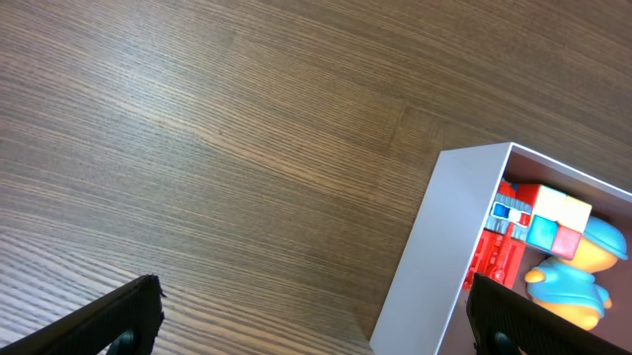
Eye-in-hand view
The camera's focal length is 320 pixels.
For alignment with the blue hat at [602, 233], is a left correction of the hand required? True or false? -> false
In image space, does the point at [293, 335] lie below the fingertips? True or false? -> True.
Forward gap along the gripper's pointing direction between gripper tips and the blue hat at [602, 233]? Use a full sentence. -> The approach depth from the fingertips to the blue hat at [602, 233] is about 0.150m.
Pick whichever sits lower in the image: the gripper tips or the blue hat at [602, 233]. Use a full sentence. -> The gripper tips are lower in the image.
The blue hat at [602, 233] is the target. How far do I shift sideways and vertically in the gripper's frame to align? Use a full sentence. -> Aligning the claw with the blue hat at [602, 233] in the gripper's own frame takes 0.242m to the right and 0.087m down.
